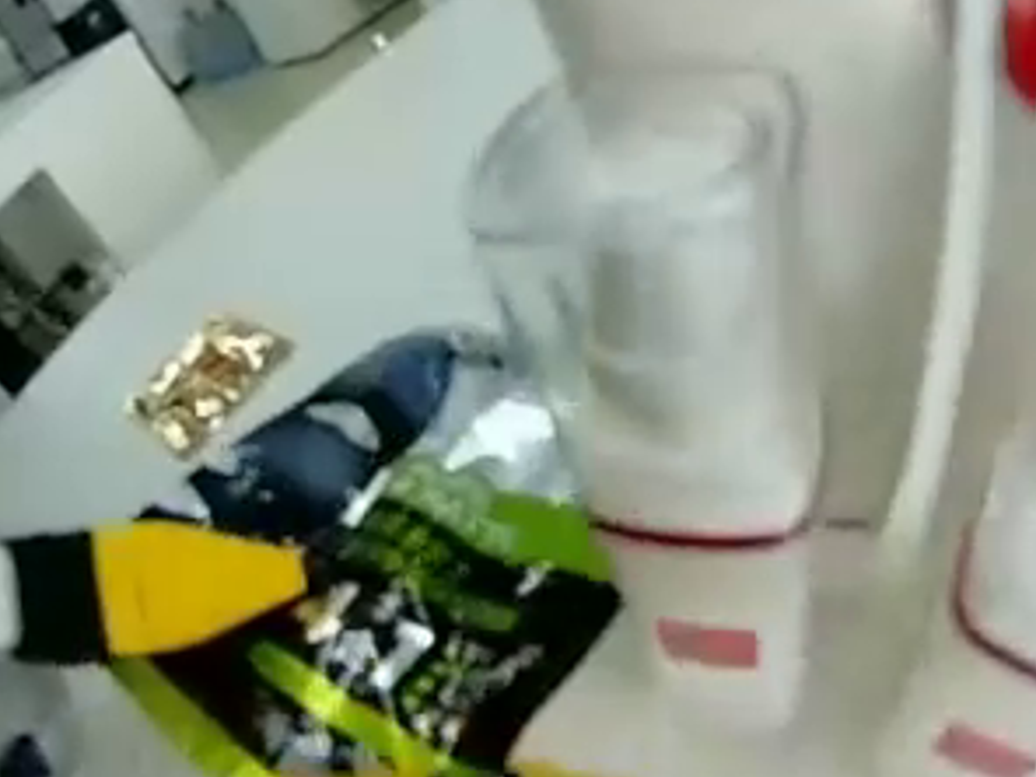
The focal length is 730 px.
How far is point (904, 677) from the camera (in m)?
0.126
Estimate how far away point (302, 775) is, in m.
0.150
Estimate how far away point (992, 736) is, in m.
0.067
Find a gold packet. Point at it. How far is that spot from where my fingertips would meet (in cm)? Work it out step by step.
Where the fingertips would meet: at (526, 742), depth: about 12.8 cm
Gold packet: at (229, 355), depth: about 29.2 cm
Ahead = object depth - fingertip depth = 29.2 - 12.8 = 16.4 cm
Right of the fingertips: about -10.9 cm
Down from the fingertips: about -9.2 cm
Total distance = sqrt(ahead^2 + right^2 + down^2) = sqrt(16.4^2 + (-10.9)^2 + (-9.2)^2) = 21.7 cm
